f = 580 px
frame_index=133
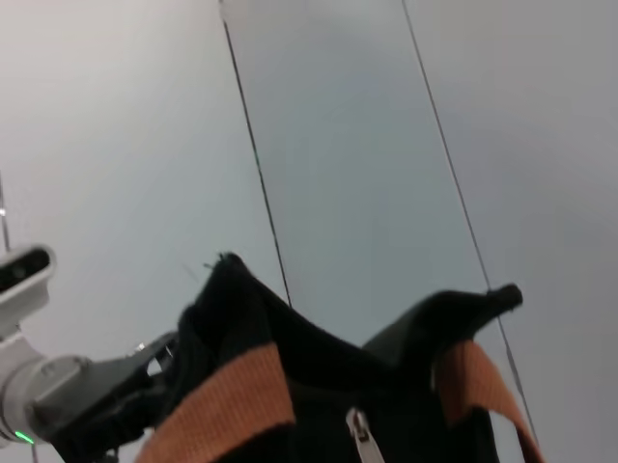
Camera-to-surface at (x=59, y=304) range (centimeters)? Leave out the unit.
82
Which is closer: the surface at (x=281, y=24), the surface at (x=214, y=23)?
surface at (x=281, y=24)
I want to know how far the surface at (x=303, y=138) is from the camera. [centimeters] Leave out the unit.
94
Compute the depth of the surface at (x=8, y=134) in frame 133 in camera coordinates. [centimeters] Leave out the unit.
84
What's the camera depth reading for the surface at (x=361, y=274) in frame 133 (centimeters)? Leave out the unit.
85
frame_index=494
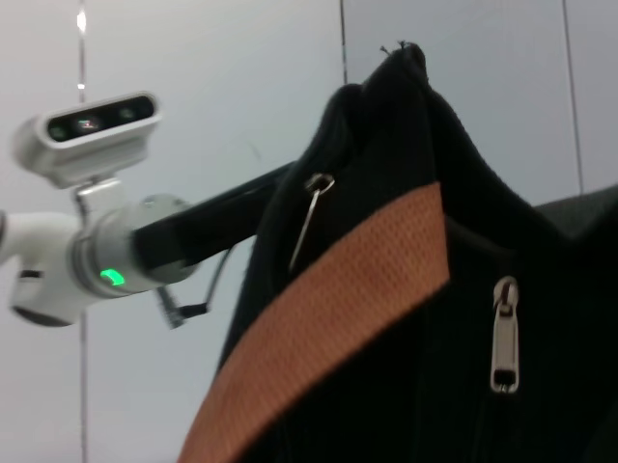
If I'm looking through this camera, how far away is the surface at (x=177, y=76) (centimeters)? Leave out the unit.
86
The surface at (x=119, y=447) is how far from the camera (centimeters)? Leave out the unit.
77
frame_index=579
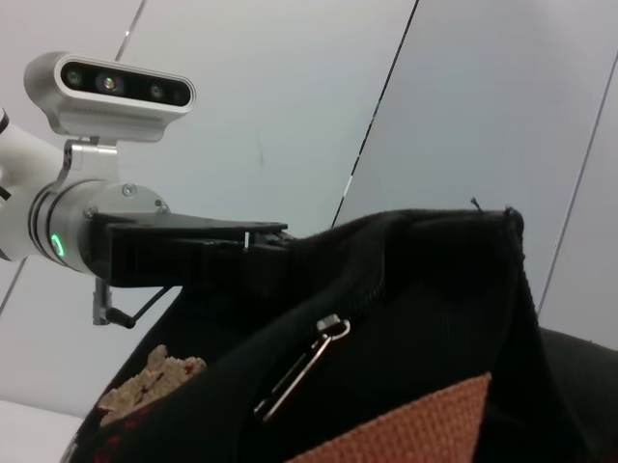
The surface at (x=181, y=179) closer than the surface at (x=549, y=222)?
no
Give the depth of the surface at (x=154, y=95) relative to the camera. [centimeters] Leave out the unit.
35
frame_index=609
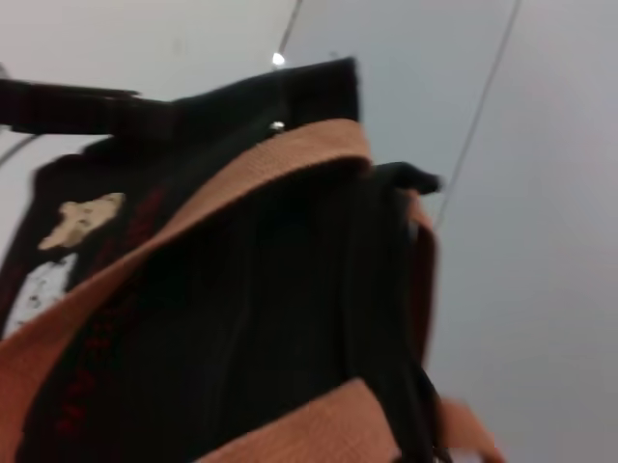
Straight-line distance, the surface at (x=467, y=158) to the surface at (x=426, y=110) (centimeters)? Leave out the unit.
10
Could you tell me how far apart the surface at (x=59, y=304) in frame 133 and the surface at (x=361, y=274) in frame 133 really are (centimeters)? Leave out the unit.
43
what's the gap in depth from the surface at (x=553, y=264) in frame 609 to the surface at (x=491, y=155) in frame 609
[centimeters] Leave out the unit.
9
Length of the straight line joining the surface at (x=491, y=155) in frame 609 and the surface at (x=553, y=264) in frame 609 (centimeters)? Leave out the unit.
15
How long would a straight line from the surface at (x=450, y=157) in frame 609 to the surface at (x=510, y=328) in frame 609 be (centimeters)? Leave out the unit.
22
